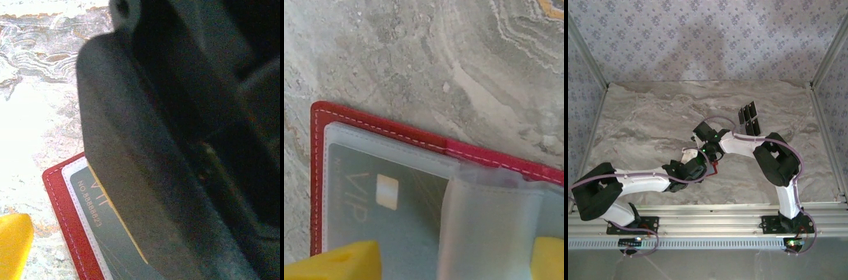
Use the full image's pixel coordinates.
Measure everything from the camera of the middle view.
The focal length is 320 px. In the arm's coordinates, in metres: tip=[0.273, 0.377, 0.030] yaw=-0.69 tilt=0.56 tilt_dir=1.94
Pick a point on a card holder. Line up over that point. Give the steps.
Card holder: at (519, 170)
Where the gripper would land: (460, 252)
Offset right in the image: about 0.014 m
Offset up in the image: about 0.024 m
Image right, in the arm's axes = (cos(yaw), sin(yaw)) = (cos(-0.69), sin(-0.69)) = (0.771, -0.637)
Image up, in the arm's axes = (-sin(yaw), cos(yaw)) = (0.637, 0.771)
Move = offset right * image right + offset up * image up = 0.014 * (0.771, -0.637) + 0.024 * (0.637, 0.771) = (0.026, 0.010) m
Goal = tip + move = (0.273, 0.377) + (0.026, 0.010) = (0.299, 0.387) m
Distance to move = sqrt(0.026^2 + 0.010^2) = 0.028 m
Lined up already (within 0.02 m)? 0.028 >= 0.02, so no
